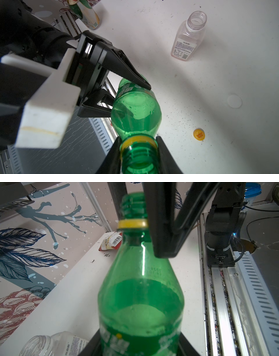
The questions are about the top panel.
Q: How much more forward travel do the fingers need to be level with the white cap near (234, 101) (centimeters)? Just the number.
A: 20
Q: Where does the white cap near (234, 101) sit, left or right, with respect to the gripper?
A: right
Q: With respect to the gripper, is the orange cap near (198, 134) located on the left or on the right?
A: right
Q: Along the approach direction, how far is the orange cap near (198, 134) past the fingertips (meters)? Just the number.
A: 0.15
